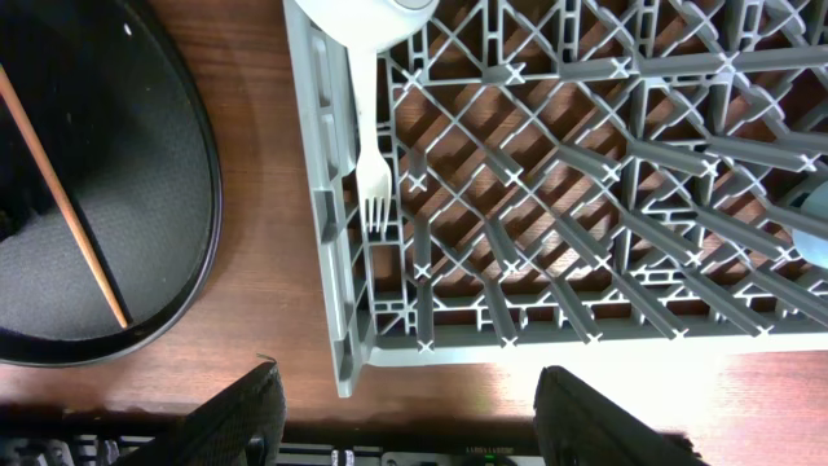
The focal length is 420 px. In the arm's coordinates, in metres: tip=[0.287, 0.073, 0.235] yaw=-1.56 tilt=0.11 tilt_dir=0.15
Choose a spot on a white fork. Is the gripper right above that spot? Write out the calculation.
White fork: at (371, 166)
Spot straight below the gripper: (417, 180)
Gap right in the image: about -0.031 m
Gap up in the image: about 0.015 m
Image right, in the arm's axes = (cos(yaw), sin(yaw)) = (cos(-1.56), sin(-1.56)) = (0.011, -1.000)
Image up, in the arm's axes = (-sin(yaw), cos(yaw)) = (1.000, 0.011)
Move = gap right * image right + gap up * image up = -0.031 * (0.011, -1.000) + 0.015 * (1.000, 0.011) = (0.015, 0.031) m
New position = tip + move = (0.287, 0.073) + (0.015, 0.031) = (0.302, 0.104) m
Length of the move = sqrt(0.015^2 + 0.031^2) = 0.034 m
Lined up (within 0.02 m)? 0.034 >= 0.02, so no
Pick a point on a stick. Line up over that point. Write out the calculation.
Stick: at (42, 159)
Spot straight below the gripper: (417, 180)
Gap right in the image: about -0.295 m
Gap up in the image: about 0.014 m
Image right, in the arm's axes = (cos(yaw), sin(yaw)) = (cos(-1.56), sin(-1.56)) = (0.011, -1.000)
Image up, in the arm's axes = (-sin(yaw), cos(yaw)) = (1.000, 0.011)
Move = gap right * image right + gap up * image up = -0.295 * (0.011, -1.000) + 0.014 * (1.000, 0.011) = (0.011, 0.295) m
New position = tip + move = (0.287, 0.073) + (0.011, 0.295) = (0.298, 0.368) m
Length of the move = sqrt(0.011^2 + 0.295^2) = 0.295 m
Lined up already (within 0.02 m)? 0.295 >= 0.02, so no
